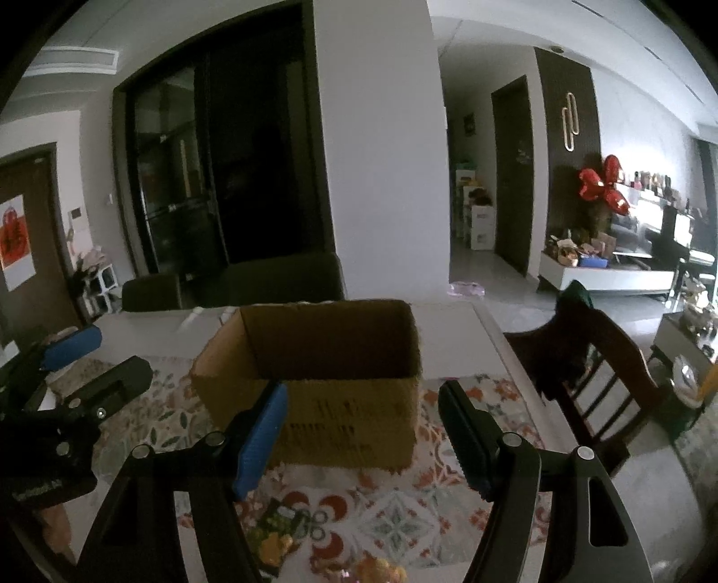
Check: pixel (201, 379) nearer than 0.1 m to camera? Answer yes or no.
no
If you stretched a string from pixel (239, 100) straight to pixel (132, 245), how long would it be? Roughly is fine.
1.2 m
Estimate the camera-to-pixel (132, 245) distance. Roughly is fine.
1.4 m
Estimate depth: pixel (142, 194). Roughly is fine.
1.4 m
